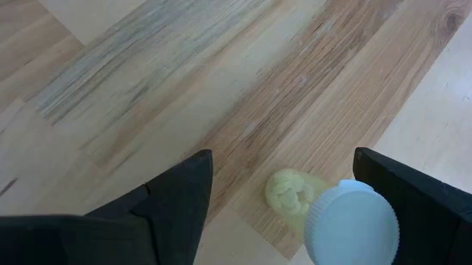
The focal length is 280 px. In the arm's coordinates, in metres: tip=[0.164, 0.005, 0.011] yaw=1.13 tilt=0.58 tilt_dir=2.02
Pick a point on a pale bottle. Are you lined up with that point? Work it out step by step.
Pale bottle: at (345, 222)
Spot straight below the gripper: (260, 157)
Error right in the image ~ -0.007 m, ignoring height (the point only appears right of the landing spot because of the viewpoint)
Error up in the image ~ -0.011 m
Image right, in the arm's axes = (cos(yaw), sin(yaw)) = (cos(1.13), sin(1.13)) = (0.427, 0.904)
Image up, in the arm's axes = (-sin(yaw), cos(yaw)) = (-0.904, 0.427)
Move = error right * image right + error up * image up = -0.007 * (0.427, 0.904) + (-0.011) * (-0.904, 0.427) = (0.007, -0.011) m
New position = tip + move = (0.164, 0.005) + (0.007, -0.011) = (0.171, -0.006) m
Distance to move = sqrt(0.007**2 + (-0.011)**2) = 0.013 m
Lined up (within 0.02 m)? 0.013 < 0.02, so yes
